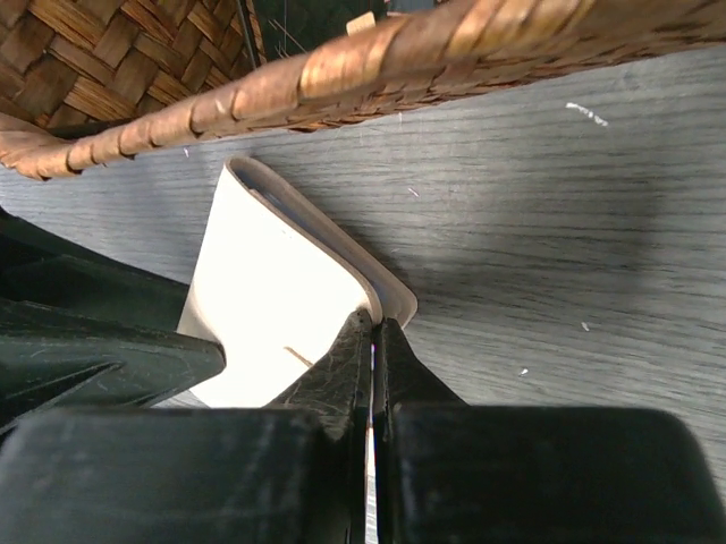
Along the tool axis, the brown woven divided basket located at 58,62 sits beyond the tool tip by 1.6 centimetres.
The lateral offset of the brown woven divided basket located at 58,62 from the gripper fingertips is 6.5 centimetres left.
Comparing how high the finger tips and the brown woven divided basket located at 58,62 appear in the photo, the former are lower.
